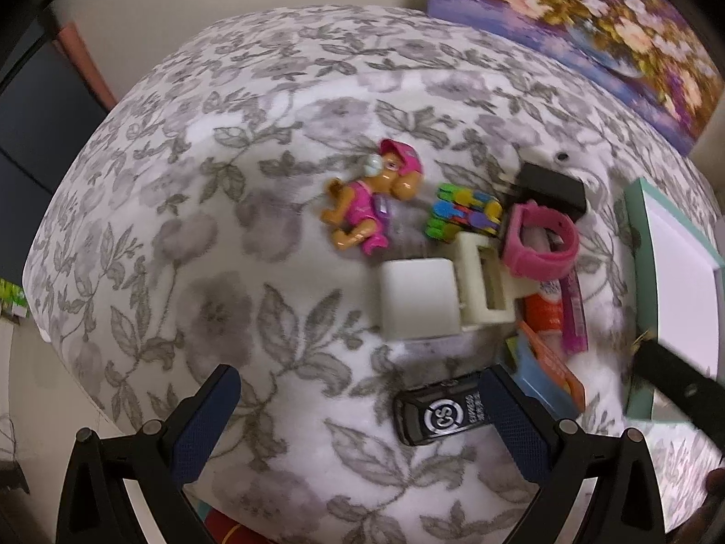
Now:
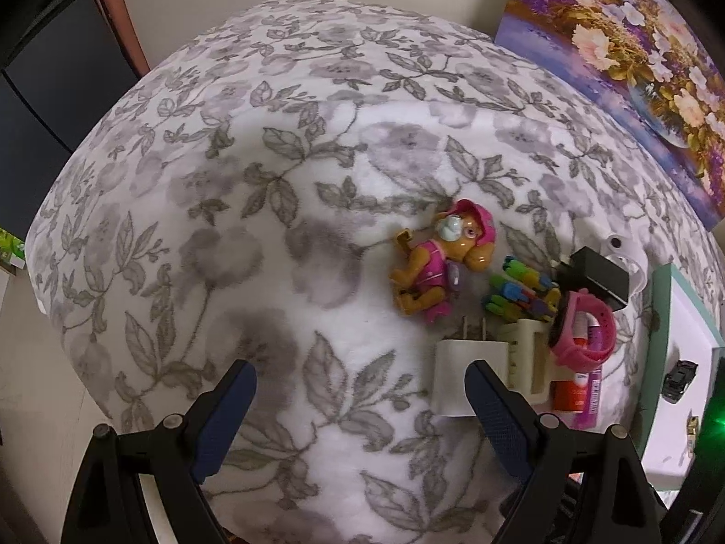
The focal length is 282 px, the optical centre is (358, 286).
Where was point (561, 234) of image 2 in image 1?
[506, 164]
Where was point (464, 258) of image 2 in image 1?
[391, 190]
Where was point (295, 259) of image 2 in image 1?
[244, 226]
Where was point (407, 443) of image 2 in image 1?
[367, 384]
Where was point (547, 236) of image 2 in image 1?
[490, 167]
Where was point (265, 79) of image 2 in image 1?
[215, 89]
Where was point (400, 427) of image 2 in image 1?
[357, 367]
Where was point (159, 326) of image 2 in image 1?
[137, 310]
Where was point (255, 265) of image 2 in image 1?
[212, 239]
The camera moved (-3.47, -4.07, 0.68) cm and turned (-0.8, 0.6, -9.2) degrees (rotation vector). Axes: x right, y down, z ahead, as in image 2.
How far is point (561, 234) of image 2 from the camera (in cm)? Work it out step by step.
In image 1: (506, 164)
Lens distortion: too large to triangulate
Depth by eye ≈ 18.9 cm
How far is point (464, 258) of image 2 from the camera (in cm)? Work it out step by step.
In image 1: (391, 190)
Lens distortion: small
Corrected for the turn = (391, 190) rotated by (0.8, -0.6, 9.2) degrees = (403, 192)
Shift in y = 192 - 258 = -66 px
Pixels from centre = 192 - 286 = -94 px
Depth = (focal length · move down - pixels from centre · move ahead) / shift = (282 · (-4.07) - (-94) · 0.68) / (-66) = (-1147.74 - (-63.92)) / (-66) = -1083.82 / (-66) = 16.4 cm
